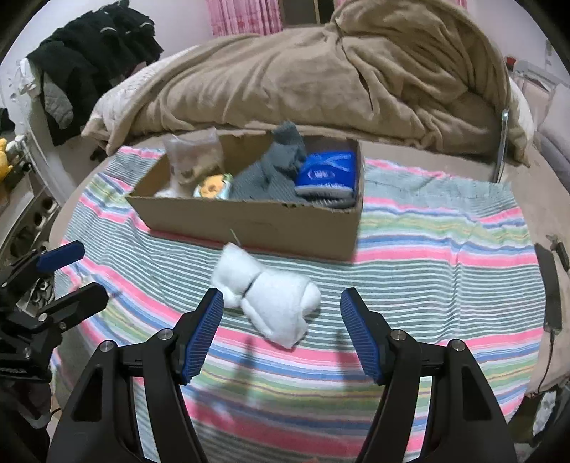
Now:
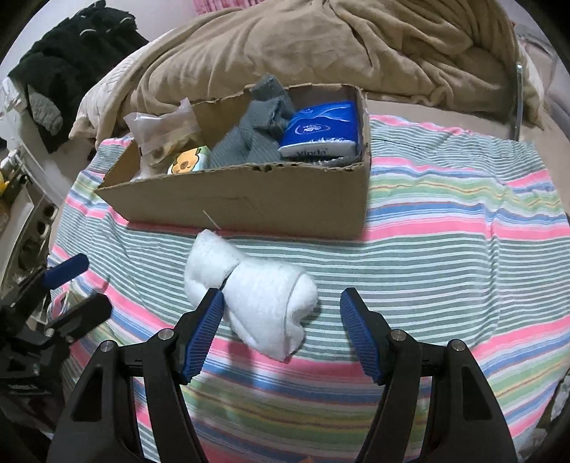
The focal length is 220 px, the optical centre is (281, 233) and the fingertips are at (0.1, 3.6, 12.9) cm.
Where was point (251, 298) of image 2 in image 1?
[271, 298]
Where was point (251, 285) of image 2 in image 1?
[272, 289]
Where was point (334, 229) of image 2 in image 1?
[331, 252]
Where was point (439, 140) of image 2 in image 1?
[422, 183]
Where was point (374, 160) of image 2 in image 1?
[366, 200]
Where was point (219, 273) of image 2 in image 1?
[246, 278]
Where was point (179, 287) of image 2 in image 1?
[204, 288]
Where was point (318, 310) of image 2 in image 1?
[319, 310]
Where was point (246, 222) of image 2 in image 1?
[264, 242]
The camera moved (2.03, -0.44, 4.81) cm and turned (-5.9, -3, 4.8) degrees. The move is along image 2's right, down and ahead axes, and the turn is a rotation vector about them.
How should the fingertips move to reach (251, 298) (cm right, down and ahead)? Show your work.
Match in image 1: (271, 298)
Lens distortion: small
With the camera's turn undone = (271, 298) rotated by (5.9, 3, -4.8) degrees = (287, 274)
Parallax in x = 287 - 251 = 36 px
Pixels from centre = 287 - 281 = 6 px
Depth = (focal length × move right - pixels from centre × move ahead) / parallax = (220 × 2.03 - 6 × 4.81) / 36 = (446.6 - 28.86) / 36 = 417.74 / 36 = 11.6 cm
Right of the camera ≈ -1.7 cm
Down from the camera ≈ 3.6 cm
From the fingertips = (right, down, depth) - fingertips = (-1.7, 3.6, 11.6) - (0.1, 3.6, 12.9) = (-1.8, 0.0, -1.3) cm
Between the fingers? yes
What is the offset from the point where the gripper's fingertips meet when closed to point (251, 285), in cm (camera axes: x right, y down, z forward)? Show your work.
Match in image 1: (272, 289)
Lens distortion: small
With the camera's turn undone = (272, 289) rotated by (5.9, 3, -4.8) degrees = (287, 265)
Parallax in x = 287 - 251 = 36 px
Pixels from centre = 287 - 281 = 6 px
Depth = (focal length × move right - pixels from centre × move ahead) / parallax = (220 × 2.03 - 6 × 4.81) / 36 = (446.6 - 28.86) / 36 = 417.74 / 36 = 11.6 cm
Right of the camera = (x - centre x) × depth / focal length = (251 - 281) × 11.6 / 220 = -1.6 cm
Down from the camera = (y - centre y) × depth / focal length = (285 - 233) × 11.6 / 220 = 2.7 cm
From the fingertips = (right, down, depth) - fingertips = (-1.6, 2.7, 11.6) - (0.1, 3.6, 12.9) = (-1.7, -0.9, -1.3) cm
Between the fingers? maybe
